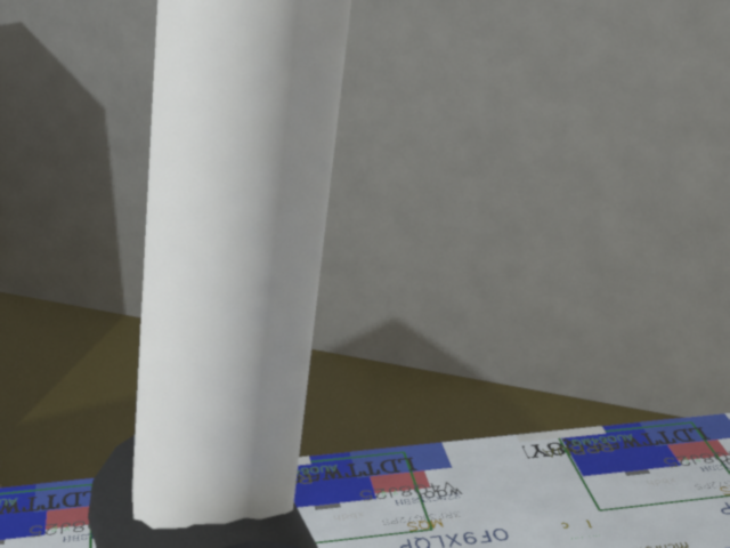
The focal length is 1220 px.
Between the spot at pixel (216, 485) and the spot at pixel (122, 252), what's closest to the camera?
the spot at pixel (216, 485)

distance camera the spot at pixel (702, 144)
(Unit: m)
2.20 m

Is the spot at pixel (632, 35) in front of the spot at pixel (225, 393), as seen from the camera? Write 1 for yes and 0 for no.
0

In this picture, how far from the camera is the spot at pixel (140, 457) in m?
0.40 m

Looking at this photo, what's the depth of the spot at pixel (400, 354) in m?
2.62 m

